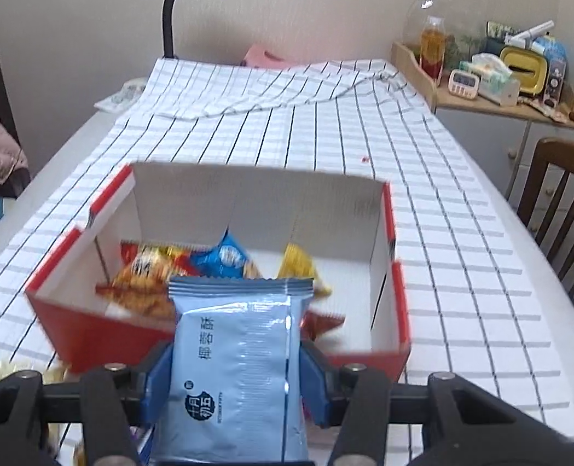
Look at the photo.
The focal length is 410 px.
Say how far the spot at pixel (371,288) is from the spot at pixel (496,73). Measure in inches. 31.9 inches
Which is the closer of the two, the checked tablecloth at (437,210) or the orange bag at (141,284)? the orange bag
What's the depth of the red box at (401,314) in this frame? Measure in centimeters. 26.8 centimeters
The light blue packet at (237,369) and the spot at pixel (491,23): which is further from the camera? the spot at pixel (491,23)
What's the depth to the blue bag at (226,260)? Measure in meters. 0.381 meters
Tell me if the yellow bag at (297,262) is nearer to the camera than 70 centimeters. yes
